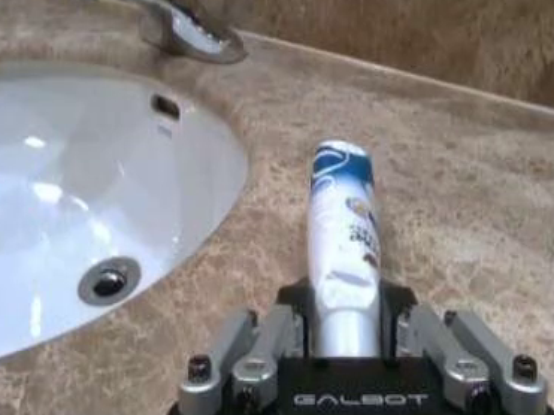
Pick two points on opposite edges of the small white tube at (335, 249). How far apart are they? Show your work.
Physical span: about 3.3 cm
Edges: (308, 250), (380, 248)
Apparent span = sqrt((380 - 308)^2 + (250 - 248)^2) = 72 px
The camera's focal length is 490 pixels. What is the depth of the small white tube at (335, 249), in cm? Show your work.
Depth = focal length * physical span / apparent span = 490 * 3.3 / 72 = 22.5 cm
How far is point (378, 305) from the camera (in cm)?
19.3
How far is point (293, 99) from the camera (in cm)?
43.1
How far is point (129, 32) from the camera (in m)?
0.60
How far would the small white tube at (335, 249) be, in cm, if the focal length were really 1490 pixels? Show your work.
Depth = focal length * physical span / apparent span = 1490 * 3.3 / 72 = 68.3 cm
